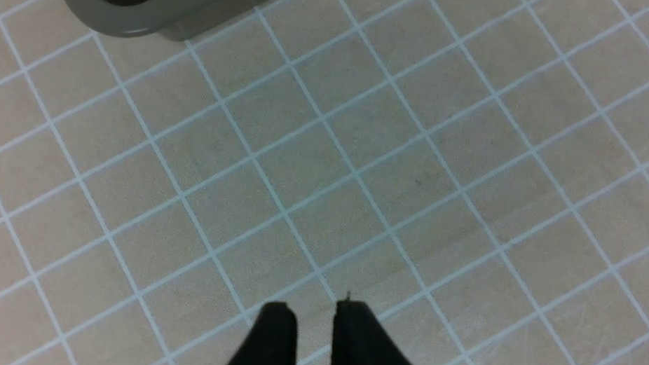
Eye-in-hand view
Any idea how far the spot at pixel x=598, y=361 is from the spot at pixel x=307, y=162?
A: 194 millimeters B: 376 millimeters
A
Compare the depth of the spot at pixel x=187, y=15 and the spot at pixel x=598, y=361. Which is farther?
A: the spot at pixel x=598, y=361 B: the spot at pixel x=187, y=15
A
Which is closest to the camera between the spot at pixel x=340, y=185 and the spot at pixel x=277, y=319?
A: the spot at pixel x=340, y=185 B: the spot at pixel x=277, y=319
B
